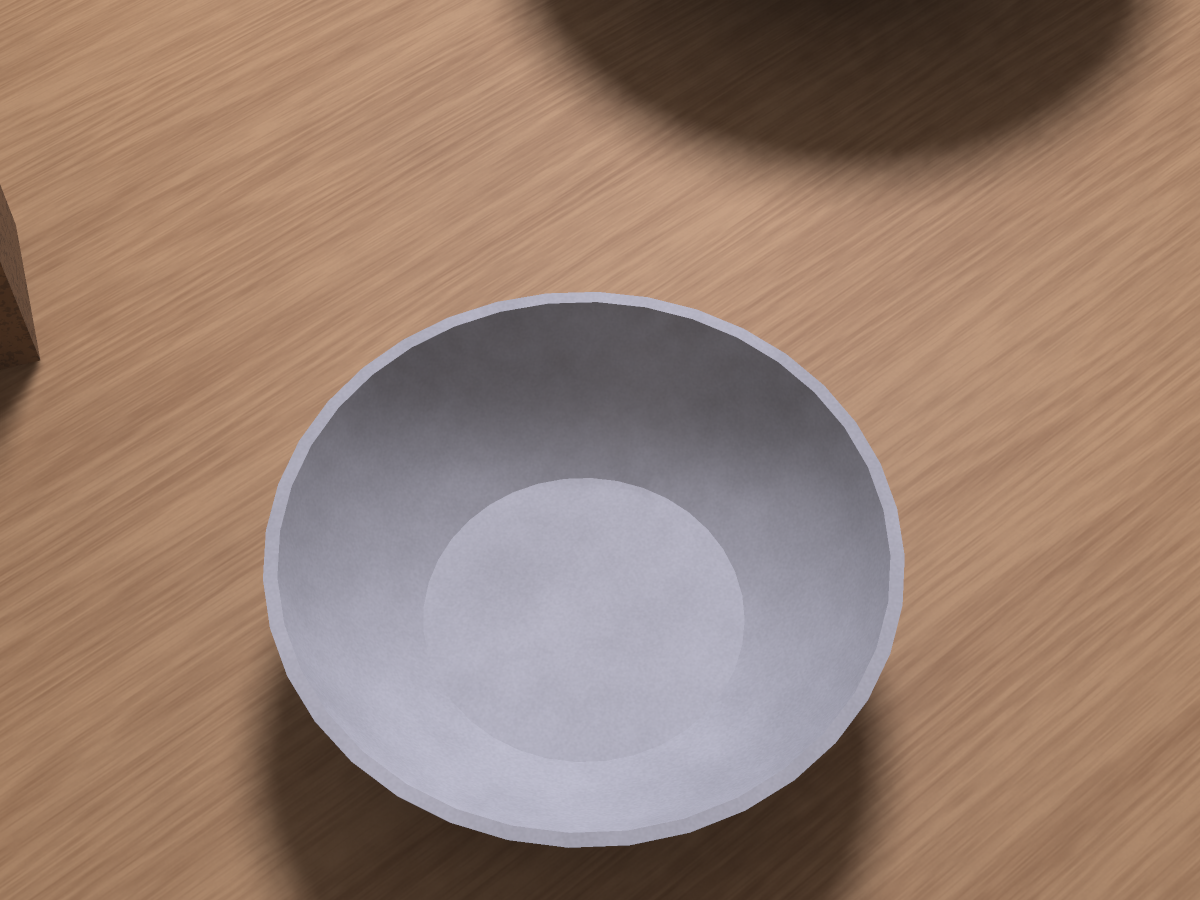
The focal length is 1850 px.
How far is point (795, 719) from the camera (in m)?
0.39
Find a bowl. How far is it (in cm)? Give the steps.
Position in the image: (583, 569)
Edge pixels: (263, 570), (903, 570)
Size in pixels = 903 - 263 = 640 px
True size: about 13.4 cm
Depth = focal length * true size / size in pixels = 1850 * 13.4 / 640 = 38.7 cm
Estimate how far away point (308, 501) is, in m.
0.40
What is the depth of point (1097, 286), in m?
0.48
